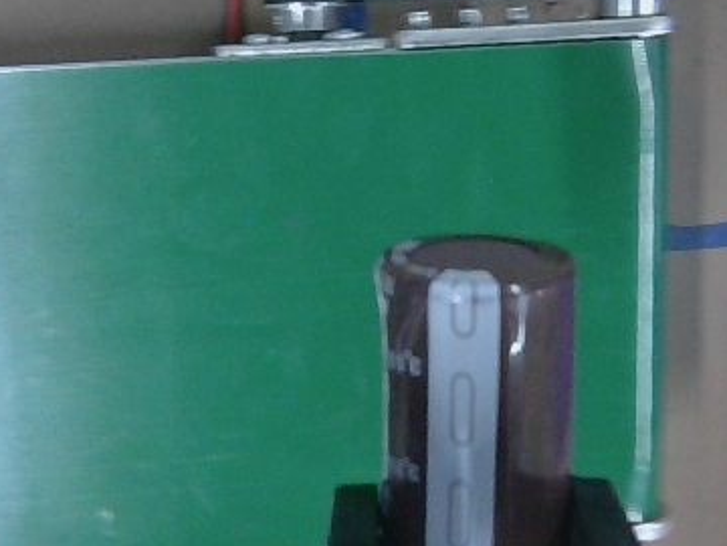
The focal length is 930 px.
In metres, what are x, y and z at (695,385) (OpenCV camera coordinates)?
(0.127, 0.043, 0.358)

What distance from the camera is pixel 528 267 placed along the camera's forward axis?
0.453ft

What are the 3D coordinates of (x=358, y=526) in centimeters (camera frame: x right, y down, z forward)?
(-0.1, 3.7, 14.1)

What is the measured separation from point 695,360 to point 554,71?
15.0 cm

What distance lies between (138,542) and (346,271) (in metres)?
0.10

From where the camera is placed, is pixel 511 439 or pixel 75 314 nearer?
pixel 511 439

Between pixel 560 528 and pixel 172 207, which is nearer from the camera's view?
pixel 560 528

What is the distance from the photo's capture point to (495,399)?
13.5 cm

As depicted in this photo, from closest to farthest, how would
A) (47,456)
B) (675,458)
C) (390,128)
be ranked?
(390,128), (47,456), (675,458)

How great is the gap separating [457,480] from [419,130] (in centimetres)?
14.4

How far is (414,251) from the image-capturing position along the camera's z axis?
14.4cm

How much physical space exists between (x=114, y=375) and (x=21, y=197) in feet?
0.19

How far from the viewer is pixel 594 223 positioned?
27.3cm

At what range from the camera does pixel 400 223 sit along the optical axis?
10.66 inches

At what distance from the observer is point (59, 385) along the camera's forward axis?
0.915 feet

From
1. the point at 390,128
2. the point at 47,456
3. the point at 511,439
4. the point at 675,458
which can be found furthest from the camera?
the point at 675,458

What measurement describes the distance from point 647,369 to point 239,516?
13.1 centimetres

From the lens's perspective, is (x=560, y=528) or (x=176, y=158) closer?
(x=560, y=528)

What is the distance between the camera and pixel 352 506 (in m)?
0.15

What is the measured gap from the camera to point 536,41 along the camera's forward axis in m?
0.26

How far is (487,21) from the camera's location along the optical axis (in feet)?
0.88

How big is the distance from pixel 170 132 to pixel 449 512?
15.7cm

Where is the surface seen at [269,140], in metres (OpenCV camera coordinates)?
(-0.027, -0.037, 0.263)
